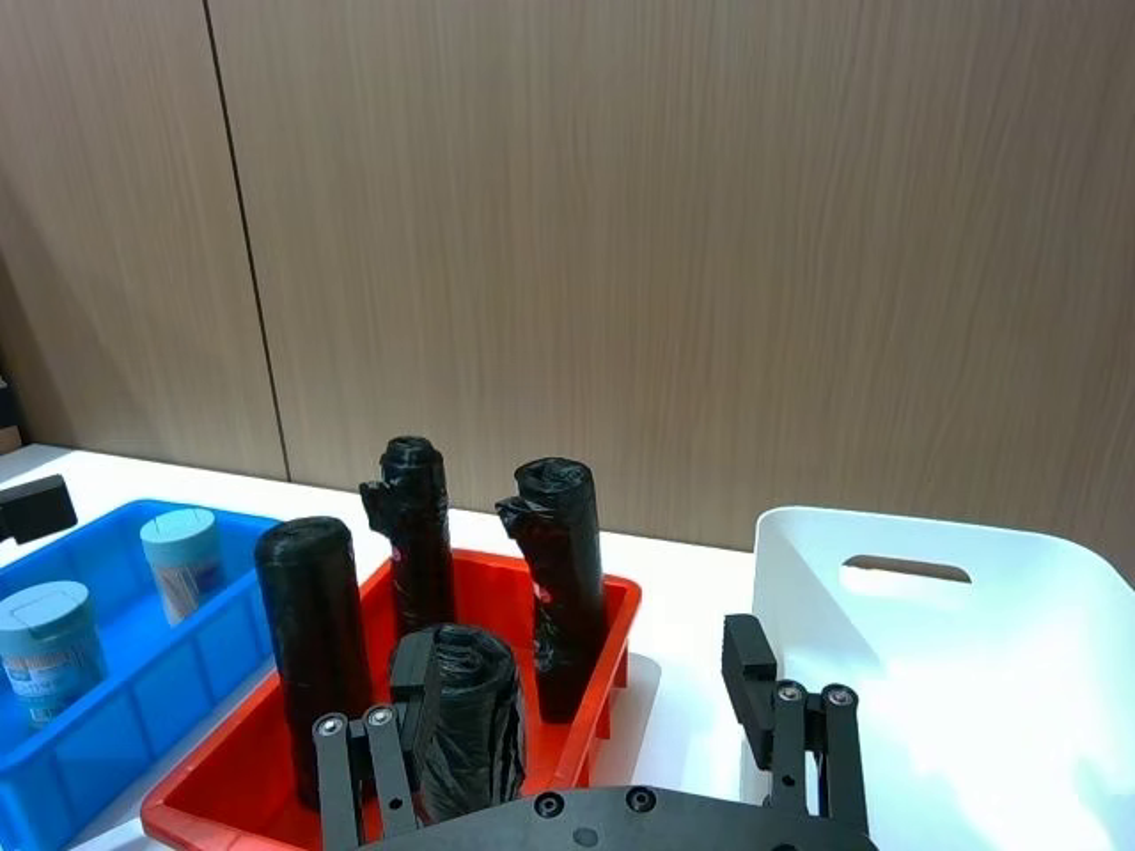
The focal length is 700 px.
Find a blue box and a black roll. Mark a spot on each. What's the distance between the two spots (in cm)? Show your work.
Blue box: at (64, 770), depth ≈ 35.0 cm
Black roll: at (305, 557), depth ≈ 32.3 cm
Offset across the image ≈ 17.5 cm
Depth offset = 35.0 - 32.3 = 2.7 cm
Distance = sqrt(offset across the image^2 + depth offset^2) = sqrt(17.5^2 + 2.7^2) = 17.7 cm
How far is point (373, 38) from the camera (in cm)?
56.9
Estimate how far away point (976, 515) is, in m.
0.56
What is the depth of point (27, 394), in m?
0.84
